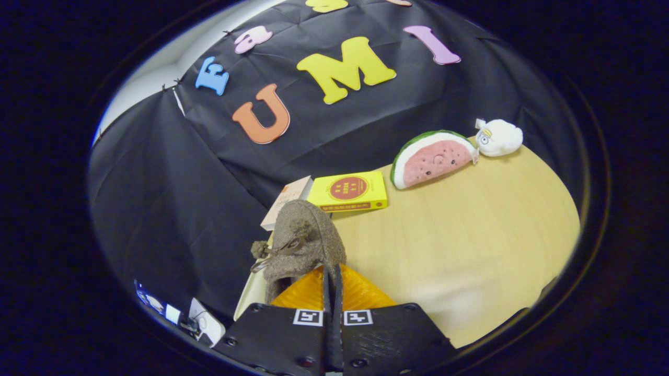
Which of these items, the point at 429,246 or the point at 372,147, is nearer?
the point at 429,246

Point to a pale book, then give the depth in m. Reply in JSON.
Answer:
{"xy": [286, 197], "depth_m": 0.676}

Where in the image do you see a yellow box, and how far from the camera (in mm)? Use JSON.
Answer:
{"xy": [349, 191], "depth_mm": 547}

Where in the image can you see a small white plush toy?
[499, 137]

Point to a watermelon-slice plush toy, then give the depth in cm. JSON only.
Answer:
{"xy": [433, 158], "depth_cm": 44.0}

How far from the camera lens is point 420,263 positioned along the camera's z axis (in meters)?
0.32

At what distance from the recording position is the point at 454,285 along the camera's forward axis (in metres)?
0.22

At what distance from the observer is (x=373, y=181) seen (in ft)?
1.84

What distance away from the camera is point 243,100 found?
2.141 feet

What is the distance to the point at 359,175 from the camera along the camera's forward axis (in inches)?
23.78

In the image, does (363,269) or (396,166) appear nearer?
(363,269)

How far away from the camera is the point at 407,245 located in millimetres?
374

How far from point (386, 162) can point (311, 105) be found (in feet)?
1.58

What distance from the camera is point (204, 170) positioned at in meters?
0.75

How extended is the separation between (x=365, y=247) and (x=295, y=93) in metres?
0.78

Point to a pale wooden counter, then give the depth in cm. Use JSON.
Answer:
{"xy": [470, 235], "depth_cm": 28.9}

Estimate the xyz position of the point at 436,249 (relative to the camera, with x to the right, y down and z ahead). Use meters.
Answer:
(0.226, 0.157, 0.321)

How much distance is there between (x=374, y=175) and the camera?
1.940 ft

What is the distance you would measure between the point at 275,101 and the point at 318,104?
0.22 metres

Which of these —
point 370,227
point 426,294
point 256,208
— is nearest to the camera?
point 426,294

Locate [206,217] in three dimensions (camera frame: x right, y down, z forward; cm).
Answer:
(-76.1, 17.8, 72.0)

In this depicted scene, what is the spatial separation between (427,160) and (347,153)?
1.428 feet
